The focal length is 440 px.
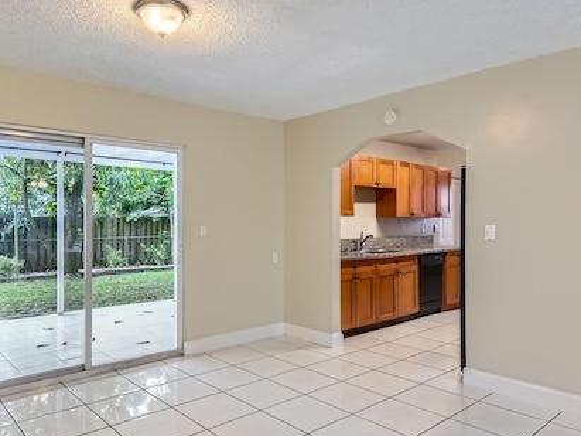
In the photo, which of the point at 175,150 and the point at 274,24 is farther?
the point at 175,150

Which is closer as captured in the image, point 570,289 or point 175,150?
point 570,289

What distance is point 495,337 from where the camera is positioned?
373 centimetres

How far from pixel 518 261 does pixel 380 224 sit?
352 centimetres

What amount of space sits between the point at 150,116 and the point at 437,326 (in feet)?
14.5

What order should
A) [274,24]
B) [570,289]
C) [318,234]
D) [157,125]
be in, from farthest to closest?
[318,234], [157,125], [570,289], [274,24]

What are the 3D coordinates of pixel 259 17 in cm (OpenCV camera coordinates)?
(-20, -120, 269)

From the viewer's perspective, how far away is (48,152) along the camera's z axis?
12.4 feet

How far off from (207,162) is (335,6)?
249 cm

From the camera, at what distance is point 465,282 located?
12.8 ft

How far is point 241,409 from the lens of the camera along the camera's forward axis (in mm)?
3192

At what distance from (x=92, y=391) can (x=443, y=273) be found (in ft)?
16.9

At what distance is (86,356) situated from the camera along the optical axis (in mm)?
3848

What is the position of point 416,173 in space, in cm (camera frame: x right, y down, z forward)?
(190, -68, 706)

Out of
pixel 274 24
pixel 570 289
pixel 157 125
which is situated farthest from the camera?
pixel 157 125

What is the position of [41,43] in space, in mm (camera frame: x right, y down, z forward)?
(-1720, -1203, 2930)

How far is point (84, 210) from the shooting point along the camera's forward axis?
387cm

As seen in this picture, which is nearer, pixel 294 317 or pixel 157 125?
pixel 157 125

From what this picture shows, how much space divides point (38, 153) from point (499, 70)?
3.91m

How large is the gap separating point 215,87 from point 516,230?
2782 mm

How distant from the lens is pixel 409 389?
12.1ft

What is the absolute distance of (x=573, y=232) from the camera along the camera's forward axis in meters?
3.37

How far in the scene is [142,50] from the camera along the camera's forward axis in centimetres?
312
